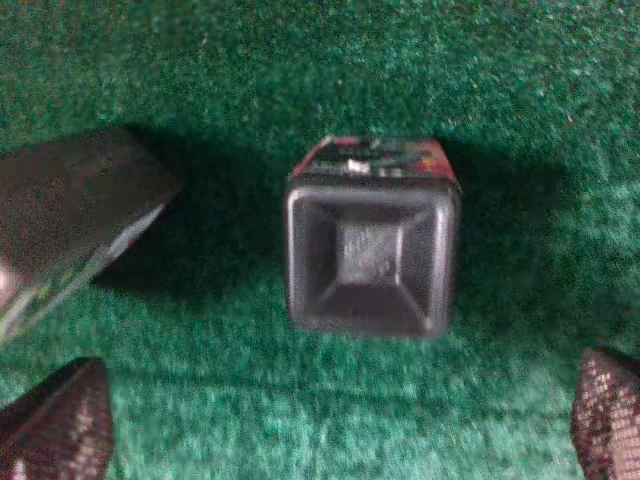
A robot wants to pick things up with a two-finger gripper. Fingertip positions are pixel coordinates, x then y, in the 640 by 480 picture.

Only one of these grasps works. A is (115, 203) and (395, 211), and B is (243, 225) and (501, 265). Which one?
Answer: B

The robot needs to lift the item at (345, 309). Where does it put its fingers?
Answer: [[261, 219], [489, 228]]

